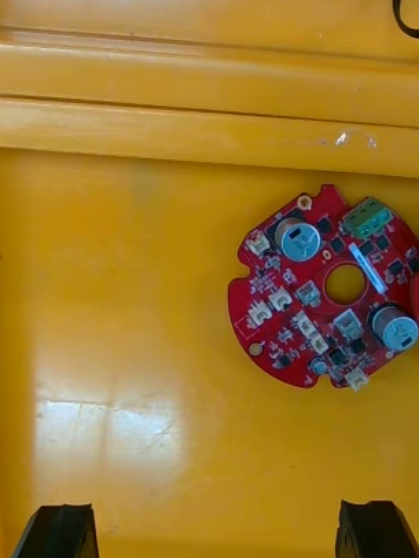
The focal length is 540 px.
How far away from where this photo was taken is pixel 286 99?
0.524ft

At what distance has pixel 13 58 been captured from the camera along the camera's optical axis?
157 millimetres

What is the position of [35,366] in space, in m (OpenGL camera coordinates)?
(-0.087, -0.043, -0.272)

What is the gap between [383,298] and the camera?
244 millimetres

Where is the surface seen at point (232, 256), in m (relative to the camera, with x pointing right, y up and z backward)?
(0.011, 0.010, -0.246)

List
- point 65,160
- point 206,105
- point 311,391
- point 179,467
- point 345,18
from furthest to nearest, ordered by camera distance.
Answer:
point 179,467 → point 311,391 → point 65,160 → point 345,18 → point 206,105

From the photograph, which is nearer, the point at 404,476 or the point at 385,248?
the point at 385,248

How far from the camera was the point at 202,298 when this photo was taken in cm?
25.4

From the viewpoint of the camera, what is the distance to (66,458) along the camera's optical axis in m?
0.293

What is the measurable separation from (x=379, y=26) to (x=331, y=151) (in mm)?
81

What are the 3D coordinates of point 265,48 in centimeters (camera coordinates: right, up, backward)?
(2.3, 9.3, -21.4)

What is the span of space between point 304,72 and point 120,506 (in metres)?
0.250

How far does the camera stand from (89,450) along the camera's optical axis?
290 mm

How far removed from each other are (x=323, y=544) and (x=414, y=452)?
0.078 metres

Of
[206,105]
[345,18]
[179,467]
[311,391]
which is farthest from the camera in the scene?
[179,467]

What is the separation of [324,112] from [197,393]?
162 mm

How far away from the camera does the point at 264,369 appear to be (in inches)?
9.85

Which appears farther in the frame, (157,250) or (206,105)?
(157,250)

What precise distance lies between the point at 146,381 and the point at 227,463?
0.215 feet

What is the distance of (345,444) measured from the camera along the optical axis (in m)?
0.283

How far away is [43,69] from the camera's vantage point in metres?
0.158

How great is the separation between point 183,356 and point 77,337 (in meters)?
0.052

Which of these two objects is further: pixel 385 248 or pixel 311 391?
pixel 311 391
